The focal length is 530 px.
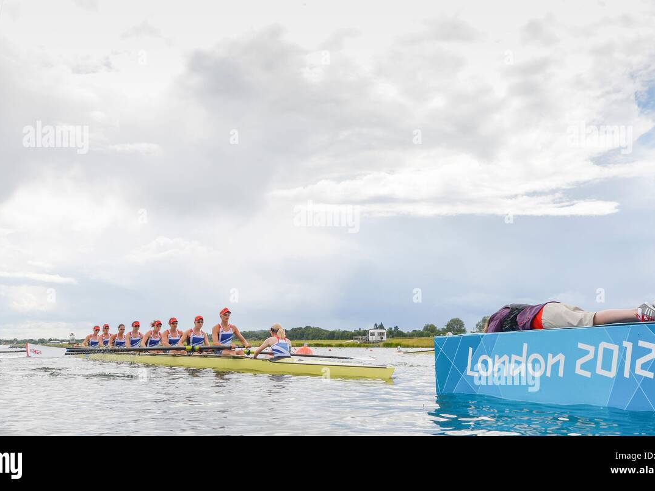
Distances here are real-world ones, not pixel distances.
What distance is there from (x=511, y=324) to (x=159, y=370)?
15133mm

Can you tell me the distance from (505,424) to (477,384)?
112 inches

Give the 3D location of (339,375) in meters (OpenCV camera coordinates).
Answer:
(0.34, 3.76, 15.42)

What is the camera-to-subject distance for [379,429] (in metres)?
7.24

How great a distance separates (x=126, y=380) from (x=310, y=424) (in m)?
10.7

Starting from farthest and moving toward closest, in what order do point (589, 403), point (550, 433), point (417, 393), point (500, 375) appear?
point (417, 393), point (500, 375), point (589, 403), point (550, 433)

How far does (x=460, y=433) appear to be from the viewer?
6649 mm

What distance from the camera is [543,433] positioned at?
6.38 m

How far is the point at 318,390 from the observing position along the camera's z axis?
1268 centimetres

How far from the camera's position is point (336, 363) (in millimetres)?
15861

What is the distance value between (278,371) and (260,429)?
10.0 metres

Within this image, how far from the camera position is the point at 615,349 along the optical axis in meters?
7.40

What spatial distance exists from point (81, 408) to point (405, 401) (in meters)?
6.12

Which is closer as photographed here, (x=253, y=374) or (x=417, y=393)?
(x=417, y=393)

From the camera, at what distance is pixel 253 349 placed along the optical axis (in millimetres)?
19247

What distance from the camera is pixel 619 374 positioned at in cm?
737

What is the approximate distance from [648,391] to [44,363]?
30.5 metres

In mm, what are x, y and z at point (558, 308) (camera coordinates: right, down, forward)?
(3775, 1025, 8718)

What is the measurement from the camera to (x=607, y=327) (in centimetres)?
750

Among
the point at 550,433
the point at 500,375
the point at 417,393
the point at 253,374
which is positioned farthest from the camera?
the point at 253,374

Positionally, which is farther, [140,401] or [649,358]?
[140,401]

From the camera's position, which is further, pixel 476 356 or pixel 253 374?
pixel 253 374

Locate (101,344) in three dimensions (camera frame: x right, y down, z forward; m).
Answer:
(-13.62, 5.98, 32.07)
